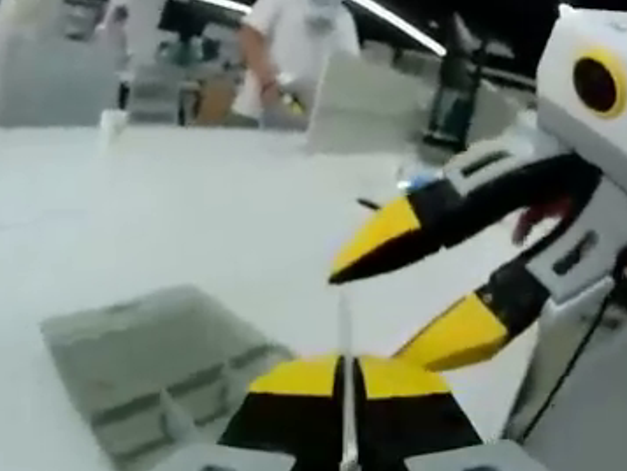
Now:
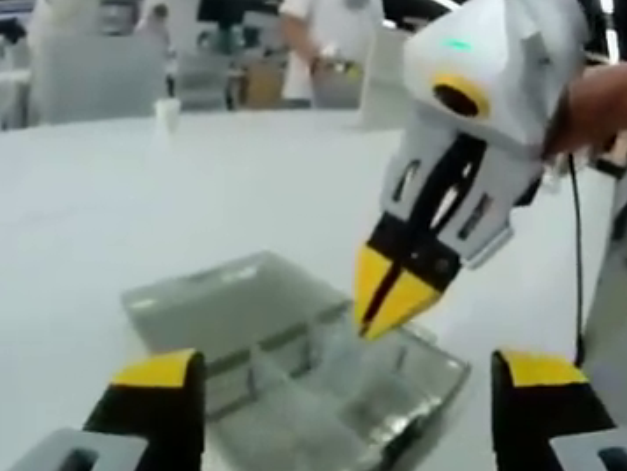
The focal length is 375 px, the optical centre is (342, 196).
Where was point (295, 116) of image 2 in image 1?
[245, 136]
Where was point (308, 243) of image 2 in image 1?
[237, 276]
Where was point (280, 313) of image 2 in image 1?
[199, 353]
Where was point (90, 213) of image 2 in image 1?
[24, 229]
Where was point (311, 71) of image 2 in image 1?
[262, 92]
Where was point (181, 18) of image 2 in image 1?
[142, 24]
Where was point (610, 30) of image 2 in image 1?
hidden
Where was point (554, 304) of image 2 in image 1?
hidden
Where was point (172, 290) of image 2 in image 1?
[93, 322]
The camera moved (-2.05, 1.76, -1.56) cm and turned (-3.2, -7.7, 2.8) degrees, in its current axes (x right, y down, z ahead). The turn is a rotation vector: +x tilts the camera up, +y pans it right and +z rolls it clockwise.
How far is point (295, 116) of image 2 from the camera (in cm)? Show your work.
Match in image 1: (245, 136)
Lens distortion: small
Corrected for the turn = (245, 136) rotated by (3.2, 7.7, -2.8) degrees = (293, 120)
Parallax in y = 120 − 116 = 4 px, too small to triangulate
Estimated depth ≈ 130.9 cm
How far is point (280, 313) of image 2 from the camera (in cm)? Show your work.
Match in image 1: (199, 353)
Lens distortion: too large to triangulate
Estimated depth ≈ 30.8 cm
